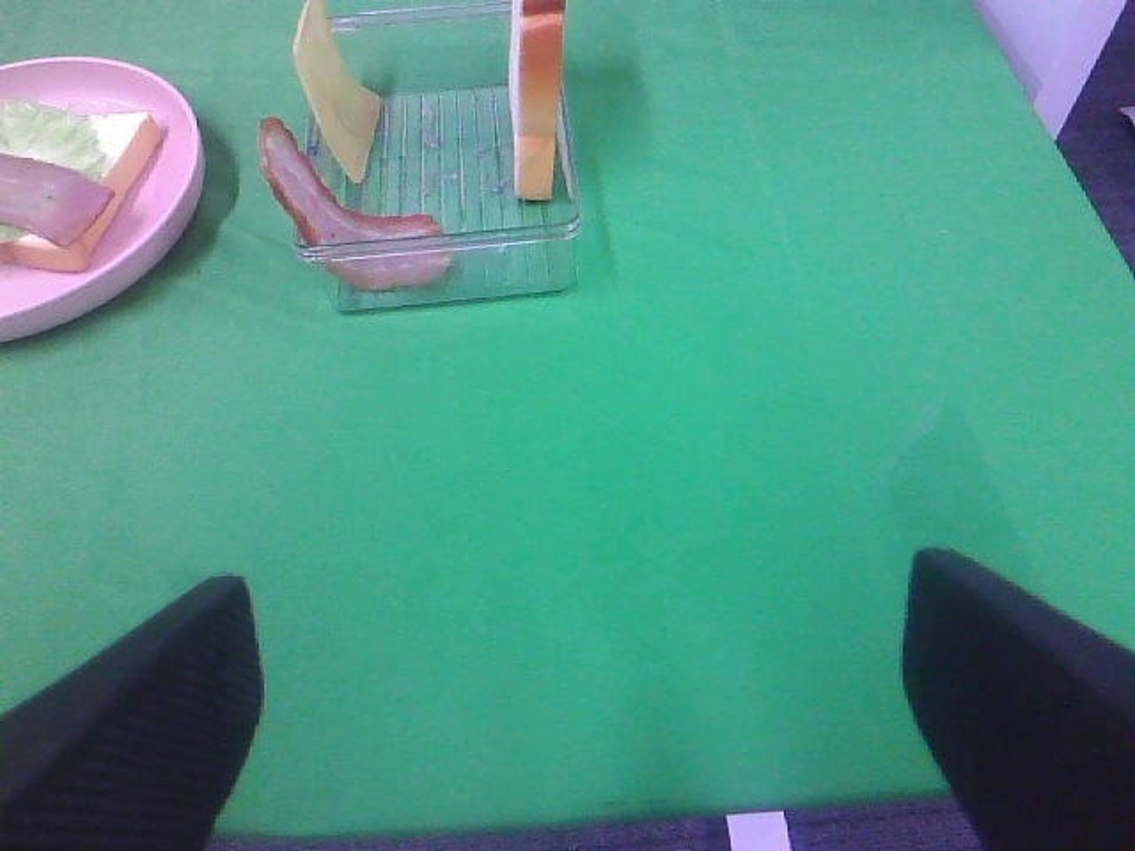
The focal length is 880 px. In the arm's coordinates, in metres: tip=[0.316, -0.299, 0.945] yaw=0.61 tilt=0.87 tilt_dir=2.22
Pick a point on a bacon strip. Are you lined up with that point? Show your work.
Bacon strip: pixel (48, 199)
Going straight down, the gripper lands at: (579, 781)
Gap right in the image: about -0.263 m
Gap up in the image: about 0.273 m
Image right, in the arm's axes = (cos(yaw), sin(yaw)) = (cos(0.61), sin(0.61)) = (0.820, 0.573)
Image up, in the arm's axes = (-sin(yaw), cos(yaw)) = (-0.573, 0.820)
Move = gap right * image right + gap up * image up = -0.263 * (0.820, 0.573) + 0.273 * (-0.573, 0.820) = (-0.372, 0.073) m
New position = tip + move = (0.316, -0.299) + (-0.372, 0.073) = (-0.056, -0.226) m
Length of the move = sqrt((-0.372)^2 + 0.073^2) = 0.379 m
Lined up (within 0.02 m)? 0.379 >= 0.02, so no
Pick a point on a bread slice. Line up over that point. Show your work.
Bread slice: pixel (545, 45)
Going straight down, the gripper lands at: (579, 781)
Gap right in the image: about -0.011 m
Gap up in the image: about 0.305 m
Image right, in the arm's axes = (cos(yaw), sin(yaw)) = (cos(0.61), sin(0.61)) = (0.820, 0.573)
Image up, in the arm's axes = (-sin(yaw), cos(yaw)) = (-0.573, 0.820)
Move = gap right * image right + gap up * image up = -0.011 * (0.820, 0.573) + 0.305 * (-0.573, 0.820) = (-0.184, 0.244) m
New position = tip + move = (0.316, -0.299) + (-0.184, 0.244) = (0.132, -0.055) m
Length of the move = sqrt((-0.184)^2 + 0.244^2) = 0.306 m
Lined up to begin with (within 0.02 m)? 0.306 >= 0.02, so no
